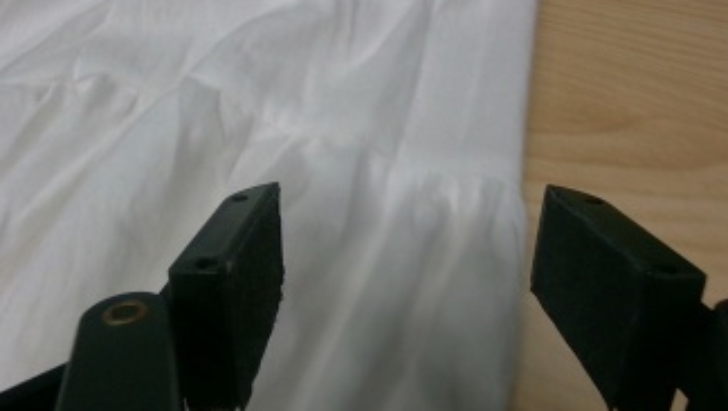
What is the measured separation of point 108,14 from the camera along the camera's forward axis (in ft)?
0.72

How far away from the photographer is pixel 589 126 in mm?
183

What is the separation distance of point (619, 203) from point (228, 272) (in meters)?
0.15

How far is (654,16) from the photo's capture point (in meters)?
0.21

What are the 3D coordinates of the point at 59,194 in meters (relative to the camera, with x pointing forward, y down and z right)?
(0.174, -0.004, -0.109)

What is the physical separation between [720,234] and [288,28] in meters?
0.18

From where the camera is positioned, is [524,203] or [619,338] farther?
[524,203]

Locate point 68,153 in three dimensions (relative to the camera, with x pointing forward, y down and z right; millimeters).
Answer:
(182, -20, -112)

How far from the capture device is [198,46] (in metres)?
0.21

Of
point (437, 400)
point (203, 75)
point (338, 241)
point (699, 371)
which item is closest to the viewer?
point (699, 371)

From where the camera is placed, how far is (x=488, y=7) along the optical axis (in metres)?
0.22

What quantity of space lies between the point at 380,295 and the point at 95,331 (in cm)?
9.9

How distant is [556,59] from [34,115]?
0.695ft

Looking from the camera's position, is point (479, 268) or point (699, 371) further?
point (479, 268)

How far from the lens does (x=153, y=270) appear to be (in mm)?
162

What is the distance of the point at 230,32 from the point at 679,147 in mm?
185

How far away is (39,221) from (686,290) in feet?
0.62

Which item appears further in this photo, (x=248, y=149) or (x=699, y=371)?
(x=248, y=149)

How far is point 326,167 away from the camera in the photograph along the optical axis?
6.77 inches

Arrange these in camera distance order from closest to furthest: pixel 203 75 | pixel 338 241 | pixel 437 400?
pixel 437 400 < pixel 338 241 < pixel 203 75

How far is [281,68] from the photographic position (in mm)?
199

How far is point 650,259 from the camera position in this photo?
0.234 ft

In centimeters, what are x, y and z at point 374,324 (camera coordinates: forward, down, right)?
(14.8, 3.6, 0.3)
